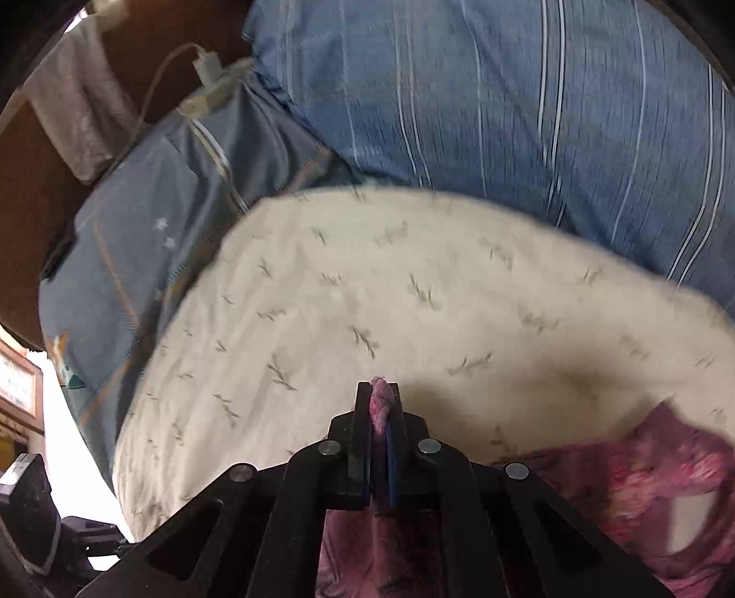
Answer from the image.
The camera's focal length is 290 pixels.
Depth of the spot at pixel column 222, row 190 from the viewer?
(1) 49.7 cm
(2) 19.3 cm
(3) 30.9 cm
(4) 79.8 cm
-> 3
is the spot at pixel column 588, row 163 behind the spot at pixel column 376, row 126 depth-wise
(1) Yes
(2) No
-> 2
The spot at pixel column 327, row 94 — depth?
(1) 49.2 cm
(2) 28.3 cm
-> 2
